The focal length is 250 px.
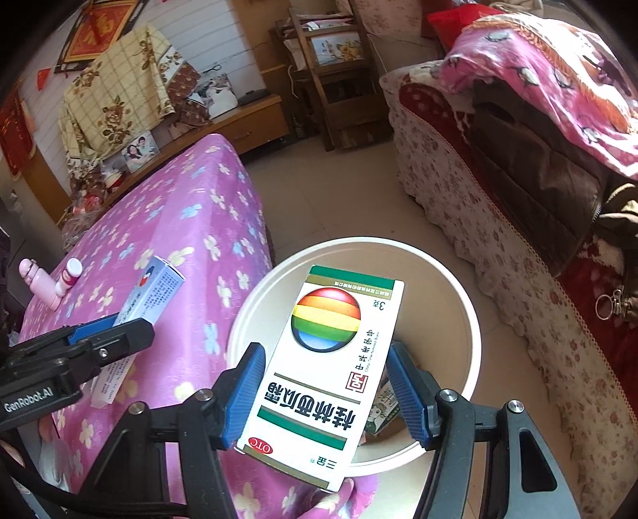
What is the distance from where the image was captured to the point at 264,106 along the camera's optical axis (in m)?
1.095

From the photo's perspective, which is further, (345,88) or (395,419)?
(345,88)

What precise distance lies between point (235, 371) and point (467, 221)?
593 mm

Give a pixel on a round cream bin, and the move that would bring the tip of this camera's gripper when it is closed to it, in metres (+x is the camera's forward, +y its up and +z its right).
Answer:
(450, 279), offset (0.106, 0.038, 0.134)

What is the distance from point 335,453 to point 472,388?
152mm

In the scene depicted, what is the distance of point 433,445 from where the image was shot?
60 millimetres

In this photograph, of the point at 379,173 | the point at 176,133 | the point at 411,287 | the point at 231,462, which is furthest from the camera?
the point at 176,133

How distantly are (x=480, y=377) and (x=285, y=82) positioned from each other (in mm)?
1824

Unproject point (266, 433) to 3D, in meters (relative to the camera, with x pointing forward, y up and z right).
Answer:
(0.090, -0.066, -0.025)

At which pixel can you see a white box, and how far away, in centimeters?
(330, 367), 10.1 centimeters

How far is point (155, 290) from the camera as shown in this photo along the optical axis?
12.6cm

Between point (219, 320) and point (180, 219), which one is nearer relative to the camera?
point (219, 320)

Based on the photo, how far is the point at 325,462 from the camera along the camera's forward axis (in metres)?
0.079

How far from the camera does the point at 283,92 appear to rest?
49.69 inches

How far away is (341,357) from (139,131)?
182.5 cm

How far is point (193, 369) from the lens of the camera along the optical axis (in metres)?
0.166

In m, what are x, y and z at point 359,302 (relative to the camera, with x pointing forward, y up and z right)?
(0.116, -0.010, 0.018)

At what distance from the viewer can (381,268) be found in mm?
309

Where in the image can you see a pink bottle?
(38, 281)

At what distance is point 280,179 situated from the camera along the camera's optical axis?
1208 millimetres
